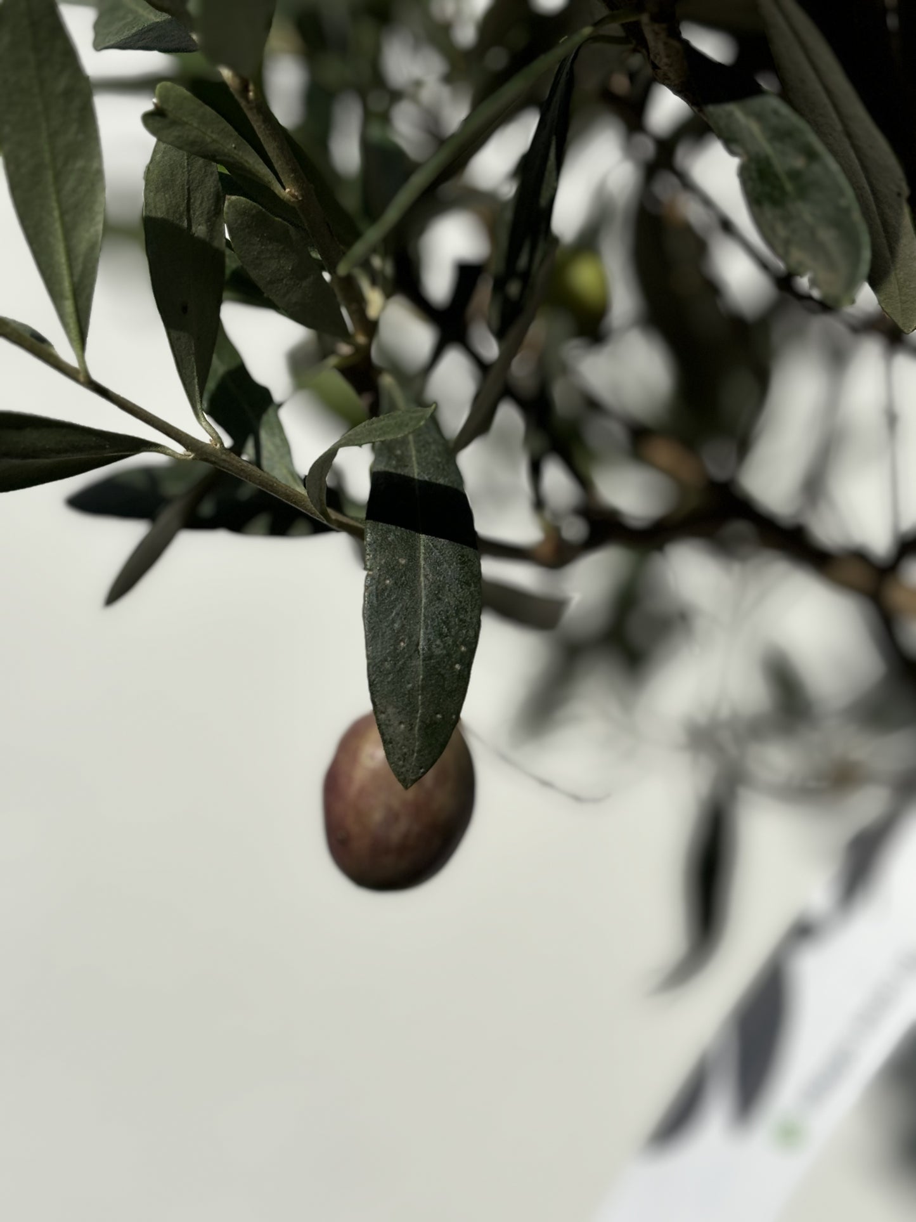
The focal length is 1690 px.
Input: how wide would u say the olive leaf at pixel (418, 594) is
(Unit: mm) Leave out the unit.
Output: 12
Input: Let me know the depth of the dark purple olive fruit at pixel (393, 812). (Unit: mm) Leave out the unit.
Output: 219
Input: Determine whether the dark purple olive fruit at pixel (393, 812) is narrower than 49 millimetres.
Output: Yes
